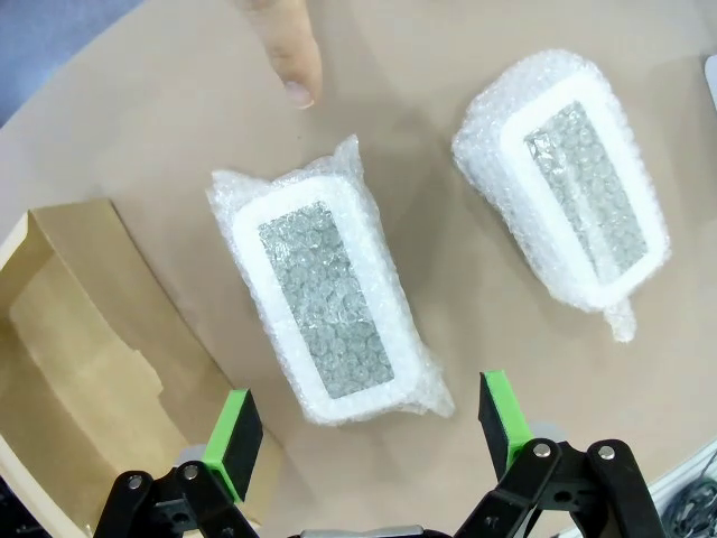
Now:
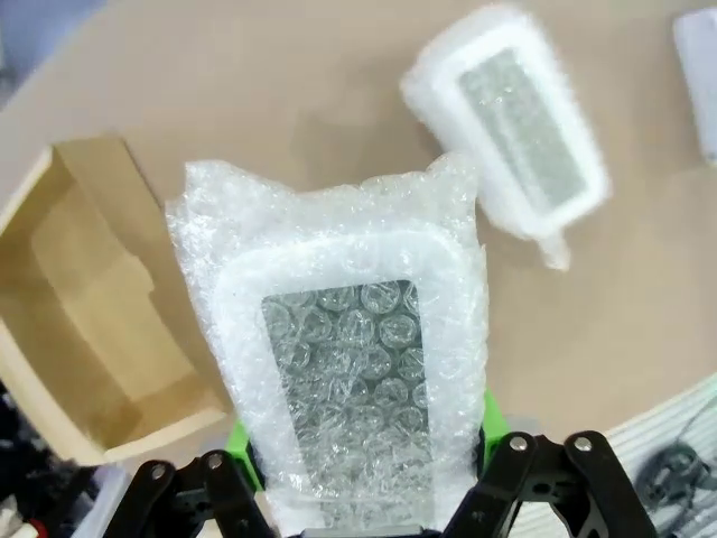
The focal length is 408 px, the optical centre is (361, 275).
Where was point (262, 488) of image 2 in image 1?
on the gripper
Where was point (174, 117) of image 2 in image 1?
[173, 179]
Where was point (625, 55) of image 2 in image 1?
[665, 101]
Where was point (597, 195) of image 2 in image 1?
[658, 257]
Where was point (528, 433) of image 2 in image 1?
on the gripper
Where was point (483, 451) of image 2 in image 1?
on the gripper
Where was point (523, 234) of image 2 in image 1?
[589, 307]
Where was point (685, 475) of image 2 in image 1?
[708, 507]
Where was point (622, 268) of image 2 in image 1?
[666, 325]
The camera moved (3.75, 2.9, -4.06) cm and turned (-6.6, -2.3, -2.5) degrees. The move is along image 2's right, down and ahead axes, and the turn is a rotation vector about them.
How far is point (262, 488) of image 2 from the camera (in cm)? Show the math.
In image 1: it moves with the camera, so can't triangulate
Depth ≈ 11.2 cm
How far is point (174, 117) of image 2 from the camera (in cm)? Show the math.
In image 1: (173, 179)
Lens distortion: too large to triangulate
Depth ≈ 29.5 cm
